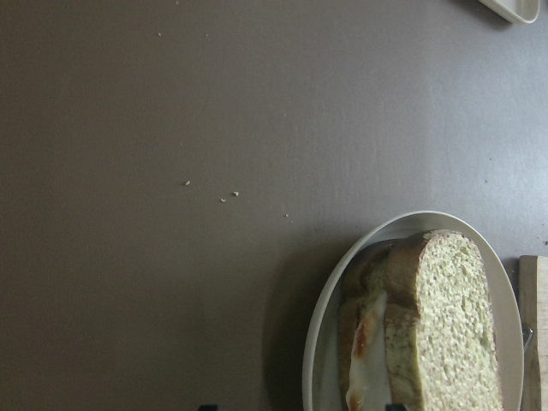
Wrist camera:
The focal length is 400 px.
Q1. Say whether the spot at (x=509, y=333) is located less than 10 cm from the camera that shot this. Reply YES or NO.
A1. NO.

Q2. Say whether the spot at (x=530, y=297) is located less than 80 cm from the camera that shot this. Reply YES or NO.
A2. YES.

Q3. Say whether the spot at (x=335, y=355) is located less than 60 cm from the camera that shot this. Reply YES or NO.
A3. YES.

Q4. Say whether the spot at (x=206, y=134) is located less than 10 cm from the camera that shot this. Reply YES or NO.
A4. NO.

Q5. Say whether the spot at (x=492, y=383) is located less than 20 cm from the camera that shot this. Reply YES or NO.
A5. NO.

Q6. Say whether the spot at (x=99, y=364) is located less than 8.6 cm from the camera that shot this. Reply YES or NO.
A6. NO.

